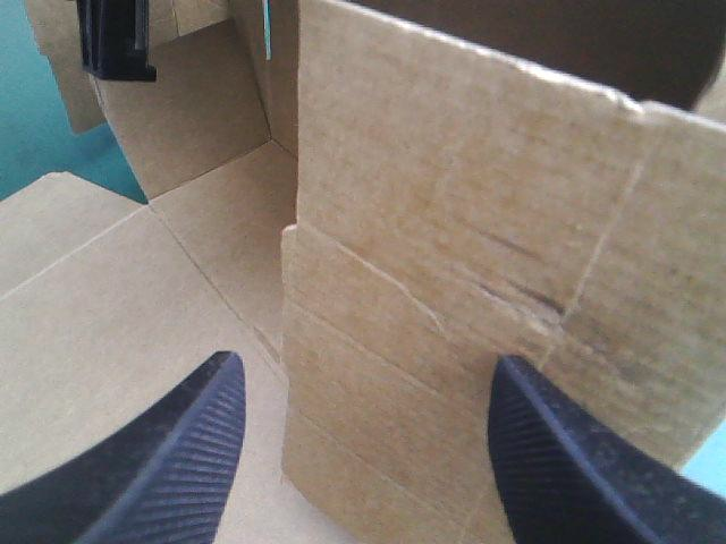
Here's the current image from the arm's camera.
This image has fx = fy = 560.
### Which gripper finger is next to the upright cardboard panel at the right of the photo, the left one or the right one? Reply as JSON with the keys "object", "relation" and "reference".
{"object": "right gripper finger", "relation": "next to", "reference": "upright cardboard panel"}

### Point [352, 452] vs the wall at pixel [454, 227]: is the first one nearer the camera? True or false?
False.

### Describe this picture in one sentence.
A close-up view shows creased brown cardboard panels, like parts of an open box, over a teal surface, with two dark gripper fingers reaching in from the bottom.

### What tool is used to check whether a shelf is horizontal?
A spirit level.

### Hey, which is nearer the camera, point [520, 407] or point [35, 300]?
point [520, 407]

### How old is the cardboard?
Can't tell from the photo.

### Depth reading at point [547, 347] (centimetres)? Number only.
11.9

